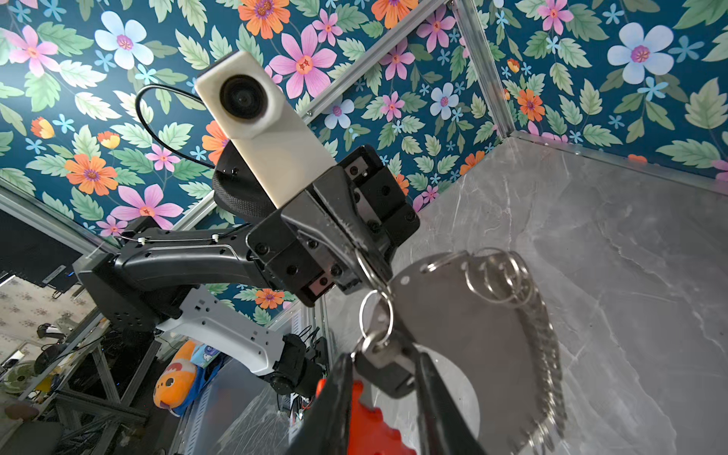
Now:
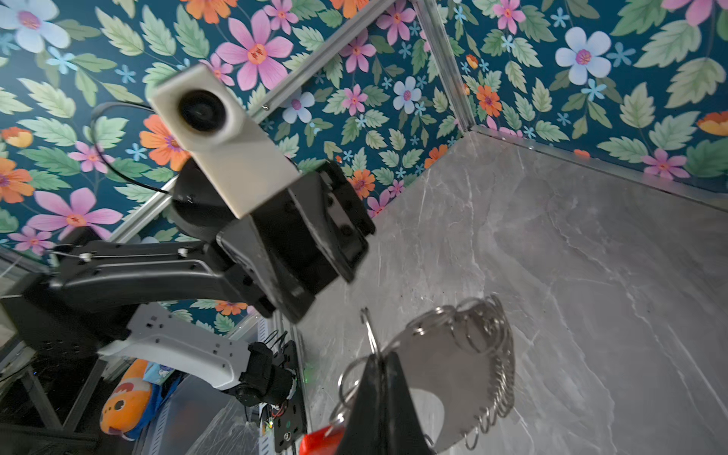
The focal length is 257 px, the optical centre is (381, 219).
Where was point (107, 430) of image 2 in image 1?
[159, 403]
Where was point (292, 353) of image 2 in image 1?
[323, 349]
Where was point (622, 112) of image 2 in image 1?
[687, 111]
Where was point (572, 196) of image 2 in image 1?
[625, 204]
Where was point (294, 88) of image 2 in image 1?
[336, 95]
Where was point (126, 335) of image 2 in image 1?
[179, 315]
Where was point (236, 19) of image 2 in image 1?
[287, 34]
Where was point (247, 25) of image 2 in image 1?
[297, 39]
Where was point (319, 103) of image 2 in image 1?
[358, 110]
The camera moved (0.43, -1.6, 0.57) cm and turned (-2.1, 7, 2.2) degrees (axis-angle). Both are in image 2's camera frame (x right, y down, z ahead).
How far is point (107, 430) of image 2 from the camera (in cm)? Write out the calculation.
In image 1: (159, 403)
Lens distortion: small, but non-square pixels can throw off triangulation
Depth: about 67.8 cm
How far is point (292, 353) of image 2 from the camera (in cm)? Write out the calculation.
In image 1: (323, 349)
Lens distortion: small, but non-square pixels can throw off triangulation
Depth: about 60.4 cm
